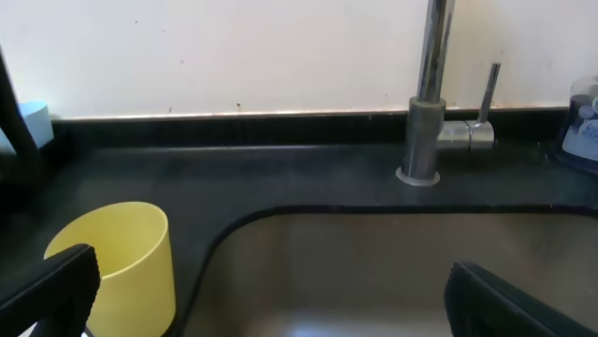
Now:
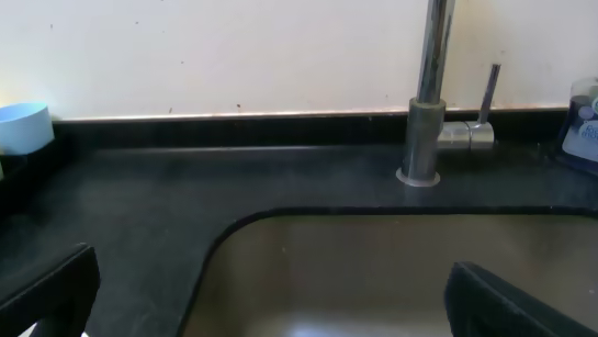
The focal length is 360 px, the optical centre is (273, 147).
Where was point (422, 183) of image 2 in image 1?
[422, 182]
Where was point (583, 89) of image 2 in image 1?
[583, 88]
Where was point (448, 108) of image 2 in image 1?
[448, 107]
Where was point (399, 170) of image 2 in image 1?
[399, 169]
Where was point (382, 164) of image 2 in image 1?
[382, 163]
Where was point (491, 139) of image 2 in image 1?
[490, 139]
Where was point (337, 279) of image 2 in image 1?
[337, 278]
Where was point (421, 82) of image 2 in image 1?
[421, 81]
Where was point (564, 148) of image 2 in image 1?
[564, 147]
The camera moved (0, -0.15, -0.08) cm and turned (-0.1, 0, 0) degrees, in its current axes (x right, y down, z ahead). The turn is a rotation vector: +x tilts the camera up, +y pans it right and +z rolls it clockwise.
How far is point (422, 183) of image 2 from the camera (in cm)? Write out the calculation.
Match in image 1: (422, 182)
Lens distortion: small
With the camera's turn undone = (422, 182) rotated by (0.1, 0, 0) degrees = (422, 181)
Disparity in y = 181 - 183 = -2 px, too small to triangulate
Depth by eye ≈ 39.6 cm
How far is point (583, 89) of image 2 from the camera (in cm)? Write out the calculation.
Match in image 1: (583, 88)
Lens distortion: small
With the camera's turn undone = (583, 88) rotated by (0.1, 0, 0) degrees = (583, 87)
Disparity in y = 87 - 89 = -2 px, too small to triangulate
Depth by eye ≈ 39.9 cm
